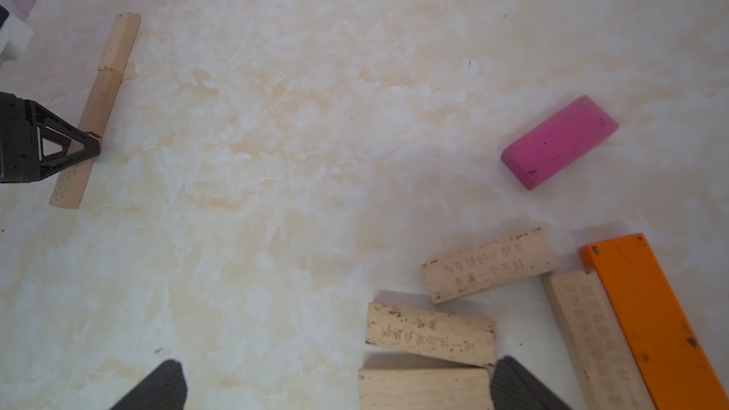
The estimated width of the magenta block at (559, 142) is 3.0 centimeters.
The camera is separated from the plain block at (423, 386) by 18.8 centimeters.
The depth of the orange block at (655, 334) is 16.4 centimeters.
